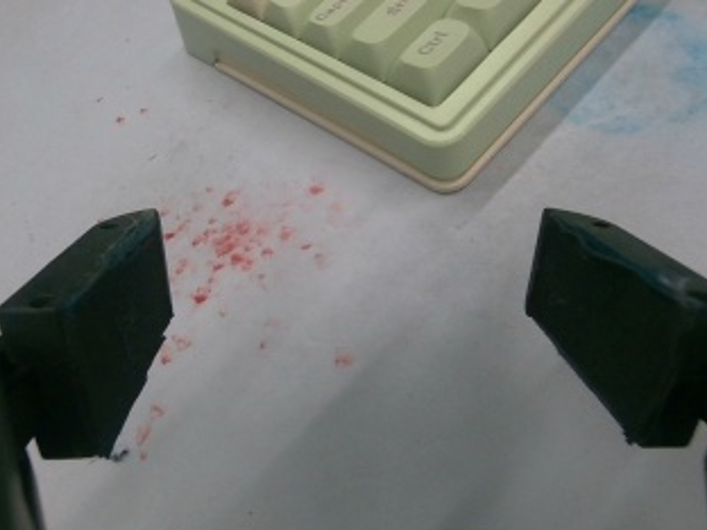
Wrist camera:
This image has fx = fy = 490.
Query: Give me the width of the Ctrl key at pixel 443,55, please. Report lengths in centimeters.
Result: 2.3 centimeters
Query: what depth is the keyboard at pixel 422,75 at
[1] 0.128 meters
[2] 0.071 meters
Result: 1
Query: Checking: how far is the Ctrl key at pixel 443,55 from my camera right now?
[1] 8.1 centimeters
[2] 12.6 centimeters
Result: 2
